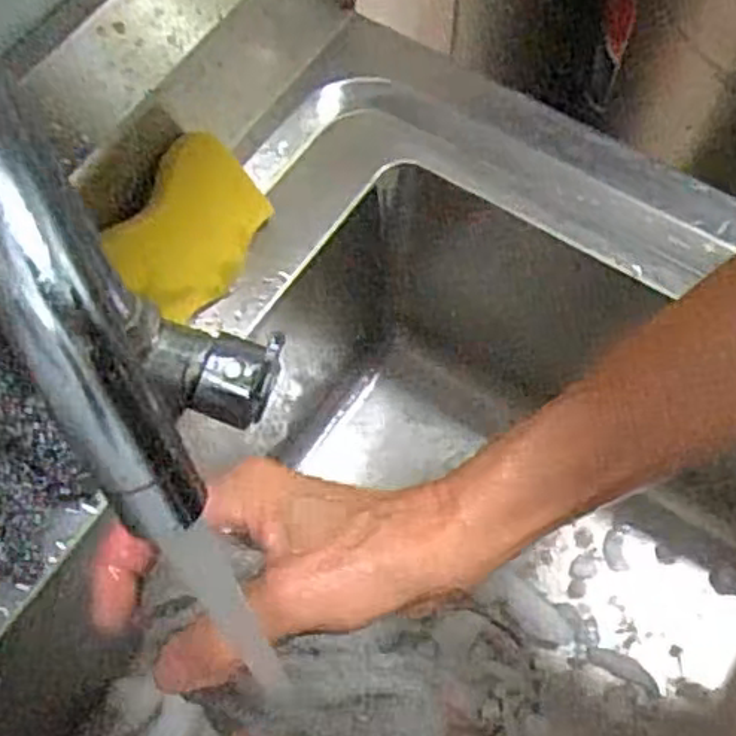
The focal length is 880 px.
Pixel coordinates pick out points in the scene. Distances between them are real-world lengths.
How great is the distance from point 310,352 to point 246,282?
0.460 feet

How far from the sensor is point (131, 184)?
0.461 meters

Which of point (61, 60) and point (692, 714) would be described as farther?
point (692, 714)

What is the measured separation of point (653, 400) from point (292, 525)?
14.4 centimetres

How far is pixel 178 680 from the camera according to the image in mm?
318

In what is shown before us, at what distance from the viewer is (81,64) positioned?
0.426 meters

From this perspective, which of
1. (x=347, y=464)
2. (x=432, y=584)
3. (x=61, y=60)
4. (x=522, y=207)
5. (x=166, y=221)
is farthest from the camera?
(x=347, y=464)

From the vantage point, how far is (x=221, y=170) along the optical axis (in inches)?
19.37

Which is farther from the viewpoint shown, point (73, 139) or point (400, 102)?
point (400, 102)

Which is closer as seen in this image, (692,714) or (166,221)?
(166,221)

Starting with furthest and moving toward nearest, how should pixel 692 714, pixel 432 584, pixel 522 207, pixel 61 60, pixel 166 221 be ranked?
pixel 692 714 → pixel 522 207 → pixel 166 221 → pixel 61 60 → pixel 432 584

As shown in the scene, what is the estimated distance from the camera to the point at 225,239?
1.640 ft

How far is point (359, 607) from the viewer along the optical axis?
324mm

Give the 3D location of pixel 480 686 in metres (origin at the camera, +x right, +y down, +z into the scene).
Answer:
(0.080, 0.225, 0.613)

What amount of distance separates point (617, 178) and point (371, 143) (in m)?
0.149

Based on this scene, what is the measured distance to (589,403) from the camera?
1.108 feet

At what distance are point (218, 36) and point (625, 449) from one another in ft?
1.023

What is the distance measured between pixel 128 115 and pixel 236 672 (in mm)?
285

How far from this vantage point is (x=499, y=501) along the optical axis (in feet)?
1.103

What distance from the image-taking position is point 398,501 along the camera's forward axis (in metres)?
0.347

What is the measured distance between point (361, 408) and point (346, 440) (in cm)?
2.8

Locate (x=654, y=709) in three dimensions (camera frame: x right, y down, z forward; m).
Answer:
(0.201, 0.239, 0.608)

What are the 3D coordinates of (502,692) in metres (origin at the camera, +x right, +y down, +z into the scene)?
(0.095, 0.229, 0.612)
